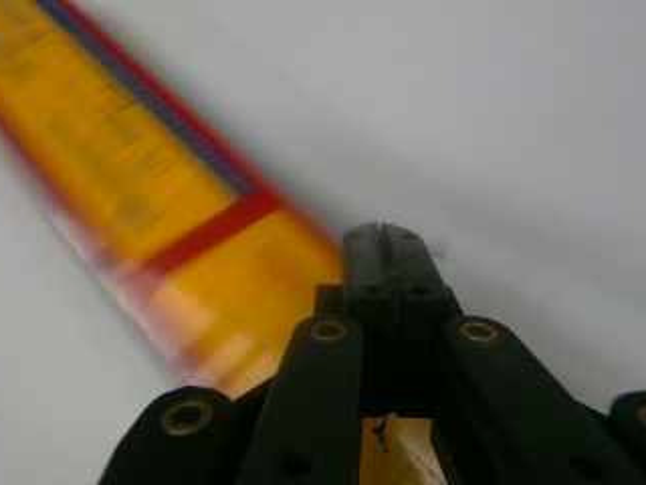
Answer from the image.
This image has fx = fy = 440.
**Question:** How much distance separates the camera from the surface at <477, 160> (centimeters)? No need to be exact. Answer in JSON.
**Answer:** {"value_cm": 19}

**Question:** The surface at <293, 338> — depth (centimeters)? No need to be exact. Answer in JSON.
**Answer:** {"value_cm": 7}

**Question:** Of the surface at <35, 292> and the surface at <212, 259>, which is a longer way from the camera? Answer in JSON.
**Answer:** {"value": "surface at <35, 292>"}

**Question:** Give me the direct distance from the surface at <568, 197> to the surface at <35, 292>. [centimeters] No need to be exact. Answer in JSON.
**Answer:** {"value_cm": 23}

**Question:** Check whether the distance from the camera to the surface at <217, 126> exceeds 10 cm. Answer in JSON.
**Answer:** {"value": true}

